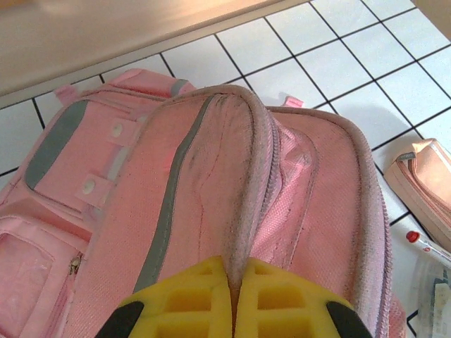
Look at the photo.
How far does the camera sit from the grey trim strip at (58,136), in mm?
About 354 millimeters
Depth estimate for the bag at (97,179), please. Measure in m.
About 0.324 meters
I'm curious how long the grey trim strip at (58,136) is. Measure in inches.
About 5.0 inches
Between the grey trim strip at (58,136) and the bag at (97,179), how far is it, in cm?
About 8.9 centimeters
